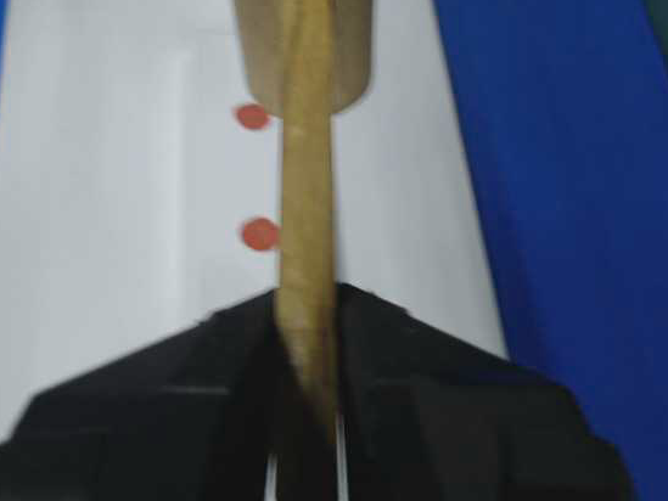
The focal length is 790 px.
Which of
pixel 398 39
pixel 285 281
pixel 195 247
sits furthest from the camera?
pixel 398 39

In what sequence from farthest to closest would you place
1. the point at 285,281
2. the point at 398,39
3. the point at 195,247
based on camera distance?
the point at 398,39 → the point at 195,247 → the point at 285,281

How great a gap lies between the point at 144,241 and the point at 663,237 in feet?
0.850

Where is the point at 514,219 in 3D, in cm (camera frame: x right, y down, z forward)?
(8.9, -1.5, 39.3)

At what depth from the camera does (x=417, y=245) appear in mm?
374

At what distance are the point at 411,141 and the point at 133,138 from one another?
13.8 cm

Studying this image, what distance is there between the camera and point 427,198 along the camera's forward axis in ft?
1.271

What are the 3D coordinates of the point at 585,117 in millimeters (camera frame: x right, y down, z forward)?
(138, -73, 437)

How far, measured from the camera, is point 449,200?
0.390m

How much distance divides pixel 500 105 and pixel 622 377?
157 mm

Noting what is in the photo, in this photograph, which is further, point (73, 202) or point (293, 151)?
point (73, 202)

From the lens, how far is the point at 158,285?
0.335m

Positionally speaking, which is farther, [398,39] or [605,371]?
[398,39]

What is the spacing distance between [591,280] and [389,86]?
142mm

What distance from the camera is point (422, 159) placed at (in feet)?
1.307

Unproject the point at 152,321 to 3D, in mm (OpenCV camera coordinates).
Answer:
(-75, 30, 326)

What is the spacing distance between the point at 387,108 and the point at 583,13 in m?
0.155

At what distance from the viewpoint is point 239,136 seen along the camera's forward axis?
0.367 m

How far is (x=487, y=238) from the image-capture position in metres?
0.386

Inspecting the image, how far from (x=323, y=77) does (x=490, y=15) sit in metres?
0.341

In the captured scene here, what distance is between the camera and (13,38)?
0.379 meters

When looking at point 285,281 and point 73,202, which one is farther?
point 73,202

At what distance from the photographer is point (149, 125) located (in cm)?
37.2
